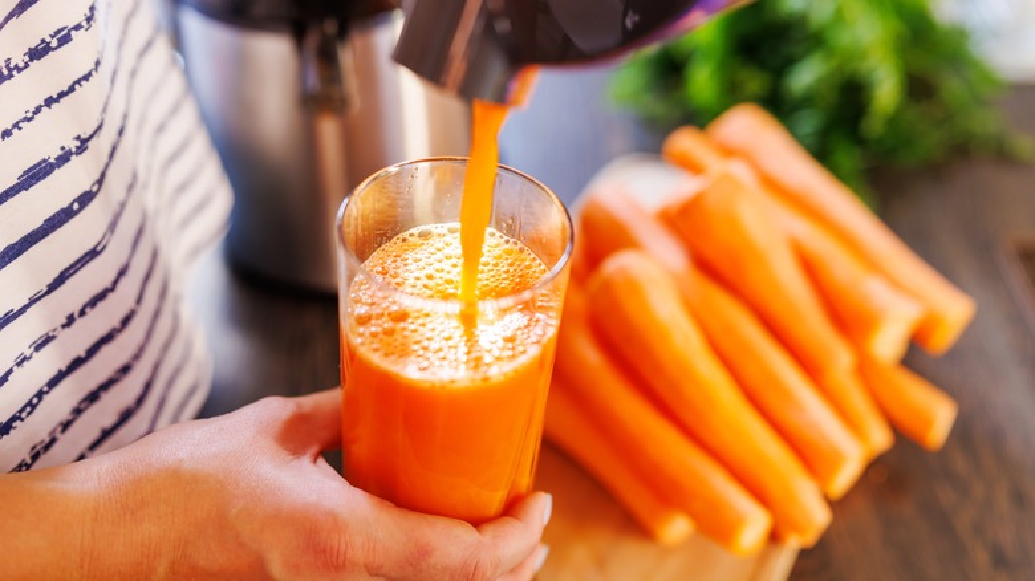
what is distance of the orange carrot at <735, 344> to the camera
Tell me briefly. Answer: 27.5 inches.
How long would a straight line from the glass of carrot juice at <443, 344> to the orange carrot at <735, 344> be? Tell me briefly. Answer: I get 10.1 inches.
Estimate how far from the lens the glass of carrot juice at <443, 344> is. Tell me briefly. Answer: I'd say 18.6 inches.
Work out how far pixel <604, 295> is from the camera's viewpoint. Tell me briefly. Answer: Somewhere near 27.0 inches.
